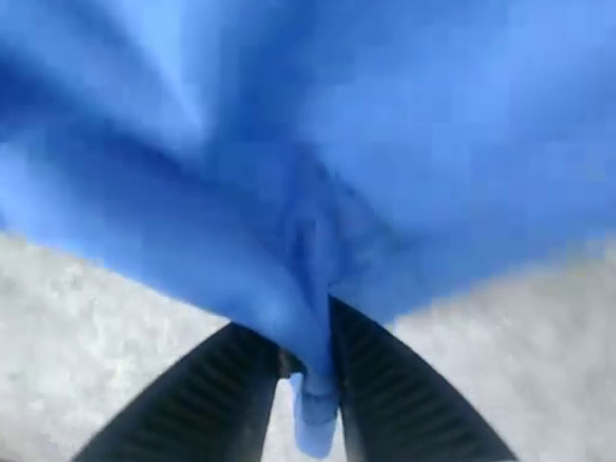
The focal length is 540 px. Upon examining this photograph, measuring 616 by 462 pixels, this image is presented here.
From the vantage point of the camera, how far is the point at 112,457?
0.082 metres

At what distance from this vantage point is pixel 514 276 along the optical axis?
125mm

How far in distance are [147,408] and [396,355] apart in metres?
0.047

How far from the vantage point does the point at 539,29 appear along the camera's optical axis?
0.094m

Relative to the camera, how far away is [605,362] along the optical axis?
0.456ft

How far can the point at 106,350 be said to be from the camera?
7.01 inches

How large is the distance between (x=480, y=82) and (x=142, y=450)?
0.086 meters

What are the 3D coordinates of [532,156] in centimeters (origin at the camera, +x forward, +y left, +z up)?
(10.7, -4.5, 1.5)

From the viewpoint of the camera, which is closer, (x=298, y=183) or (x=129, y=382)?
(x=298, y=183)

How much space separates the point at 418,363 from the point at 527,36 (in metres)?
0.064

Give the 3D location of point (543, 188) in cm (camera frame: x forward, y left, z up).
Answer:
(10.9, -4.8, 0.9)

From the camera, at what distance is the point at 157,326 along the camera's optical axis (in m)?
0.166

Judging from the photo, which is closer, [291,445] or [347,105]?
[347,105]

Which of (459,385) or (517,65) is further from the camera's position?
(459,385)

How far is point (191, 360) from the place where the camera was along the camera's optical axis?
10.6 centimetres

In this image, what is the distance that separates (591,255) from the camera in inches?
4.68
